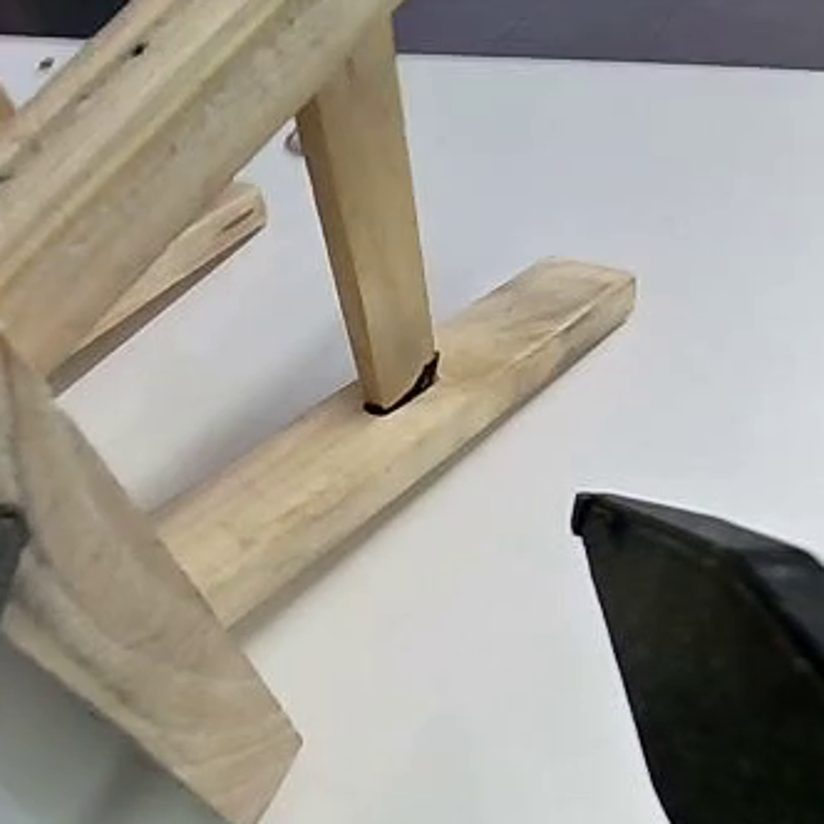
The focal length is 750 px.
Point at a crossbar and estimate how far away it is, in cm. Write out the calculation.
Location: (373, 227)
Endpoints: (322, 223), (415, 210)
Apparent size = √((415 - 322)² + (223 - 210)²) = 94 px
True size ≈ 2.4 cm
Depth = focal length · true size / apparent size = 750 · 2.4 / 94 = 19.1 cm
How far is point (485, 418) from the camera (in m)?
0.225
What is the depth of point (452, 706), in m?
0.175
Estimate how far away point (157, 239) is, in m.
0.130
